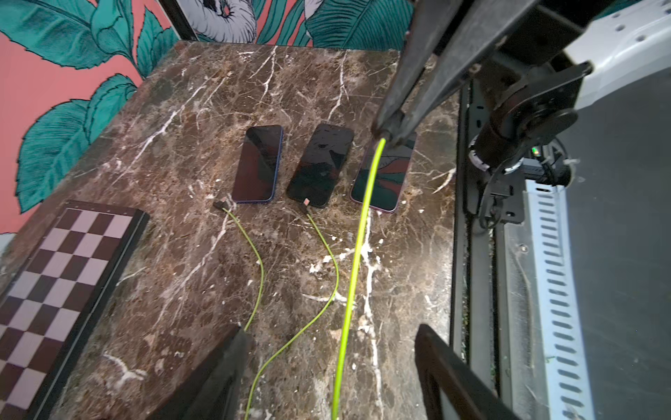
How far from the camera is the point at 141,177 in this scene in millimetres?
434

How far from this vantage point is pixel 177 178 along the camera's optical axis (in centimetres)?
42.2

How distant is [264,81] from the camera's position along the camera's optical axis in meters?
0.515

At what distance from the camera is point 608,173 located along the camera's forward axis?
32.6 centimetres

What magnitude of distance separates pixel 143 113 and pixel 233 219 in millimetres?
361

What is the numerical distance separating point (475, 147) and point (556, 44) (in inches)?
9.83

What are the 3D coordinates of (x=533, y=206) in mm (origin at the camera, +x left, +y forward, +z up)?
(-277, 319, -4)

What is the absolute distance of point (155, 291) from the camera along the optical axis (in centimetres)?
33.4

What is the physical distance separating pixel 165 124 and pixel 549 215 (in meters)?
0.680

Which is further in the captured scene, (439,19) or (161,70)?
(161,70)

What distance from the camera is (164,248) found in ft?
1.191

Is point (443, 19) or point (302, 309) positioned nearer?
point (443, 19)

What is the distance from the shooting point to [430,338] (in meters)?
0.083

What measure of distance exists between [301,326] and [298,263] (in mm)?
74

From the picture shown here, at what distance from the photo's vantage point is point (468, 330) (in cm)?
27.2

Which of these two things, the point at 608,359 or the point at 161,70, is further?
the point at 161,70

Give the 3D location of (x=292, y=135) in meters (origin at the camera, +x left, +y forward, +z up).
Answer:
(0.069, 0.434, 0.116)
